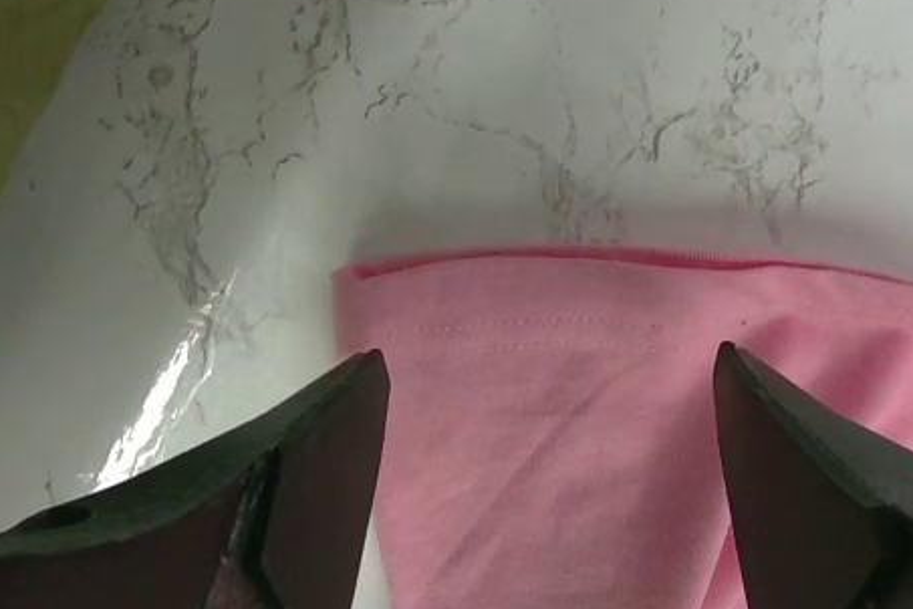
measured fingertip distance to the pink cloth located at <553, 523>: 5.4 cm
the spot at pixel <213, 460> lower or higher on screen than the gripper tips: lower
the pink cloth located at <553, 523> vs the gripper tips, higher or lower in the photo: lower
